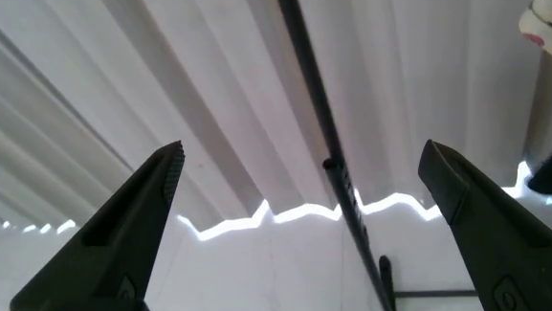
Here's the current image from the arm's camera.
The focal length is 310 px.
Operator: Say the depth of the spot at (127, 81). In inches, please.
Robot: 35.9 in
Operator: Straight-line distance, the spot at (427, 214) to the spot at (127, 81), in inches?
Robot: 43.4 in
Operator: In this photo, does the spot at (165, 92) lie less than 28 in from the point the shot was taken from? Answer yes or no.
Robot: no
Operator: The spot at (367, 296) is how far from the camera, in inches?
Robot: 40.7 in
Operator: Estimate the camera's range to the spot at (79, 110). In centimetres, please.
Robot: 105.1 cm
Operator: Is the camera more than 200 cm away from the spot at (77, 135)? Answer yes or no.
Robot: no
